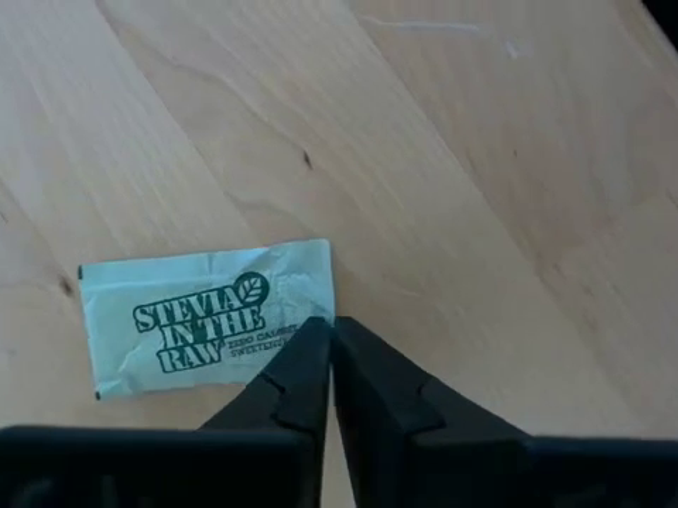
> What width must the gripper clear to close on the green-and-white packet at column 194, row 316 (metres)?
~0.03 metres
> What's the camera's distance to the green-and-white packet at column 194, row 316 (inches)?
~4 inches
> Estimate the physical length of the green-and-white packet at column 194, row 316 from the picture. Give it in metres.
~0.06 metres
